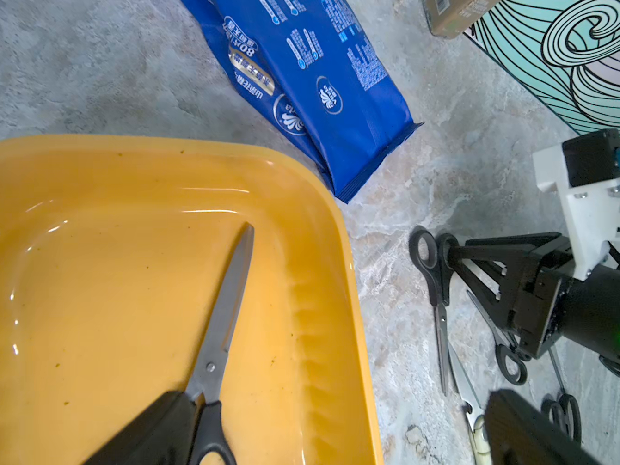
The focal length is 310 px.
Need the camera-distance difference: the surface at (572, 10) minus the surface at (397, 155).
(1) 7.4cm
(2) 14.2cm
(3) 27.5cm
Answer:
(1) 7.4cm
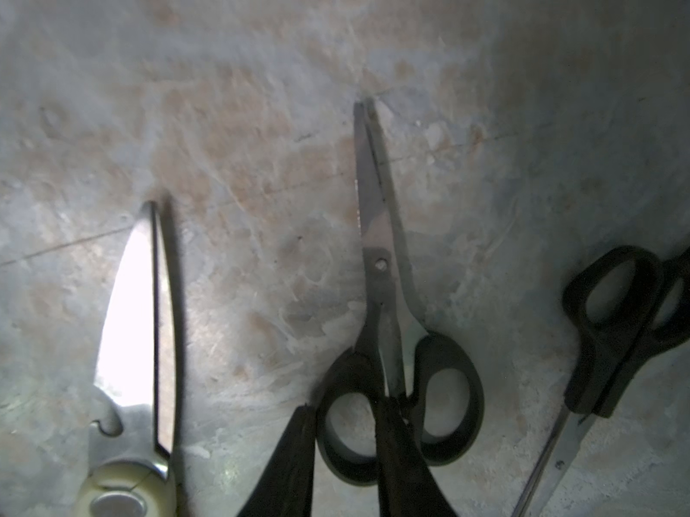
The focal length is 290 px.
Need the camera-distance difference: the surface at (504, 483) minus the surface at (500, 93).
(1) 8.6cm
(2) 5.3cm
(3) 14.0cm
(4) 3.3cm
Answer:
(2) 5.3cm
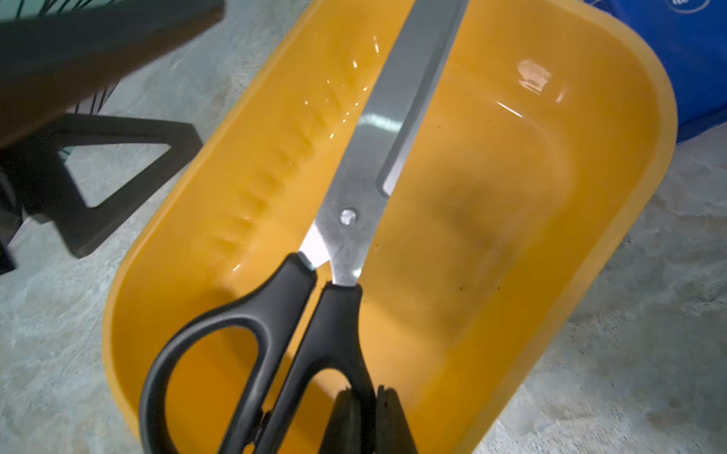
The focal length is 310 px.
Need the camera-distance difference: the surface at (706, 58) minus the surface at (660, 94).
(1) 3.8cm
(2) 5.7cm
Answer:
(1) 3.8cm
